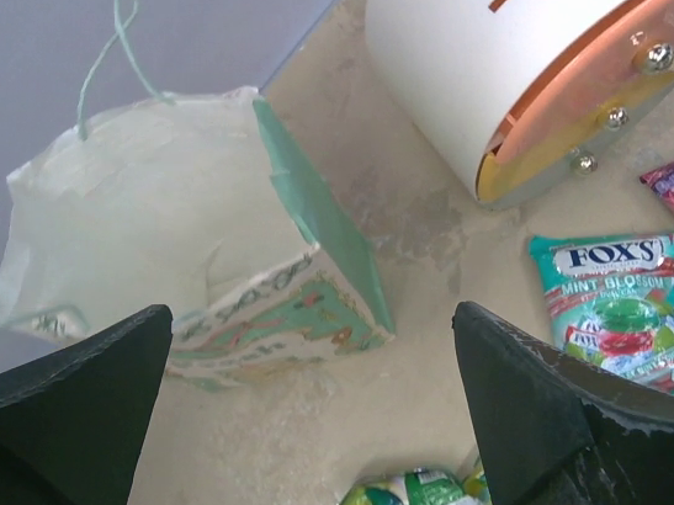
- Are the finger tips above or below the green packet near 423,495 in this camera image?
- above
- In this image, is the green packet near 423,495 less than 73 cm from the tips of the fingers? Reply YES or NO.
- YES
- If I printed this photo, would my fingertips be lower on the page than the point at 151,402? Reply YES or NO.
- NO
